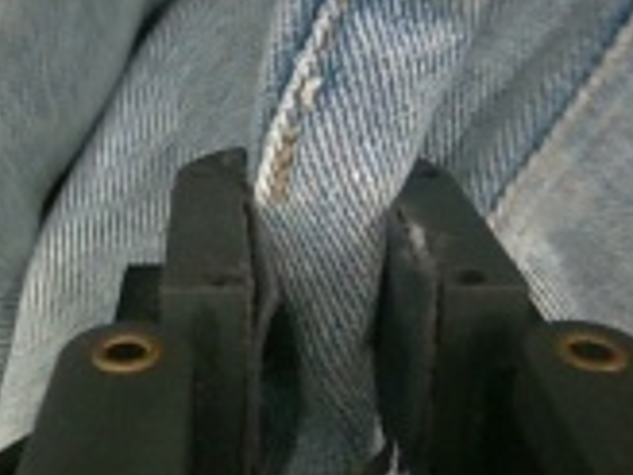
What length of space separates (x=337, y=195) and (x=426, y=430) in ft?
0.09

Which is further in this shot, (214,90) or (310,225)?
(214,90)

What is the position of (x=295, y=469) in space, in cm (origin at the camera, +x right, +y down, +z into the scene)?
(-0.3, 2.6, 9.6)

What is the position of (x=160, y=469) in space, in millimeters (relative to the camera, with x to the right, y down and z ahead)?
(-11, 15, 57)

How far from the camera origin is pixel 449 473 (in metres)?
0.08

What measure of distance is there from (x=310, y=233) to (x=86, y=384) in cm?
3.4

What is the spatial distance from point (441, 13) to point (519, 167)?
0.03m

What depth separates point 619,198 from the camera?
125mm

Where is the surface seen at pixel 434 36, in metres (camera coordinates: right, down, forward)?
(0.013, -0.022, 0.092)

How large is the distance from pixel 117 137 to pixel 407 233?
0.179 ft

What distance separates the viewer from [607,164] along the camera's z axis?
0.12 meters

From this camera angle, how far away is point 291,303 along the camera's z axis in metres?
0.09

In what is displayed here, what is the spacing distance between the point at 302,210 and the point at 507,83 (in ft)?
0.12

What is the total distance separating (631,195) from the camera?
12.5cm

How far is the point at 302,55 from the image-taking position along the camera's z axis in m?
0.09

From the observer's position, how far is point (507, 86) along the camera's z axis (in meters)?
0.11

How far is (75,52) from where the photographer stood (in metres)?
0.11

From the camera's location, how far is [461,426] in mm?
78

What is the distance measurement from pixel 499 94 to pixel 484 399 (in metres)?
0.05
